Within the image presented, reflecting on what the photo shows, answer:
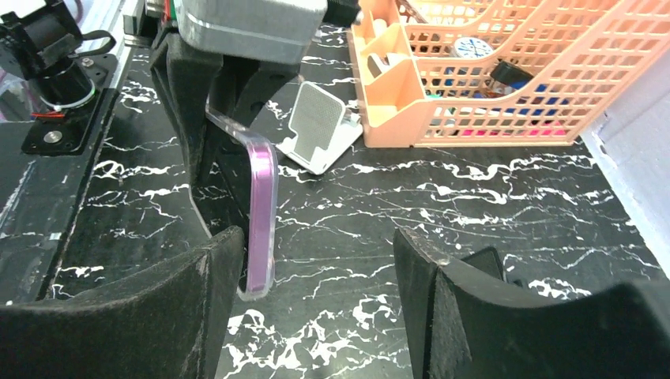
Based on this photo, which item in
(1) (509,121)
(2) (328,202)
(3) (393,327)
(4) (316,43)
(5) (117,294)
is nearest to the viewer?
(5) (117,294)

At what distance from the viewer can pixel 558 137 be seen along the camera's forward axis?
50.7 cm

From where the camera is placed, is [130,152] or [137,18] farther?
[130,152]

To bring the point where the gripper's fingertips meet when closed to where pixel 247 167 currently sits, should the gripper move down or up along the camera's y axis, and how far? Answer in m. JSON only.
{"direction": "up", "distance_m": 0.028}

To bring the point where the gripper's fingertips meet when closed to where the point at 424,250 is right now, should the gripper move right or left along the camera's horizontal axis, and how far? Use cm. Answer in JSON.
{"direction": "right", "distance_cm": 3.6}

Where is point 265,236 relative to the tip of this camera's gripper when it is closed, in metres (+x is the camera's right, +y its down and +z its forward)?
(-0.021, 0.000, -0.007)

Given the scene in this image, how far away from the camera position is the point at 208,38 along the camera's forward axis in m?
0.102

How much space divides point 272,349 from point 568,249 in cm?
37.5

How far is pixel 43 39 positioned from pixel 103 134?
4.82 inches

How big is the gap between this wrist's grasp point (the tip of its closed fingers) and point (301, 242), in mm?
254

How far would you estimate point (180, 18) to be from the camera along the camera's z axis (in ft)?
0.337

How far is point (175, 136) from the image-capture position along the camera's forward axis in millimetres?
466

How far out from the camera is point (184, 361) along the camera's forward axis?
0.089m

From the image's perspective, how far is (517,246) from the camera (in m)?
0.420

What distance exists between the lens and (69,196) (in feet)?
1.330

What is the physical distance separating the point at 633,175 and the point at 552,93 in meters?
0.185

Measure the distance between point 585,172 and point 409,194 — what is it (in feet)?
0.905

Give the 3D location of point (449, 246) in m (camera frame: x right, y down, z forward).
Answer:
(0.138, 0.065, 0.412)

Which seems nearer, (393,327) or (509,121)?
(393,327)

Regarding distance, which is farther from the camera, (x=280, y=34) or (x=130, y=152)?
(x=130, y=152)

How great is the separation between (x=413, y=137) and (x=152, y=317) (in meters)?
0.440

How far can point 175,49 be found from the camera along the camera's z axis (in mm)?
140

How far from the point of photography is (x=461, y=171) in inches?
18.74

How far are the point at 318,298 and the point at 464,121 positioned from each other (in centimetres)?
30.4

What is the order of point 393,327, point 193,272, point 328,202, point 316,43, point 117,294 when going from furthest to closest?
point 316,43 > point 328,202 > point 393,327 > point 193,272 > point 117,294

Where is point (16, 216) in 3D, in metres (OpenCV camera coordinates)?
(-0.364, 0.027, 0.386)

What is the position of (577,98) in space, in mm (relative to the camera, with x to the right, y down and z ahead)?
(311, -122, 437)
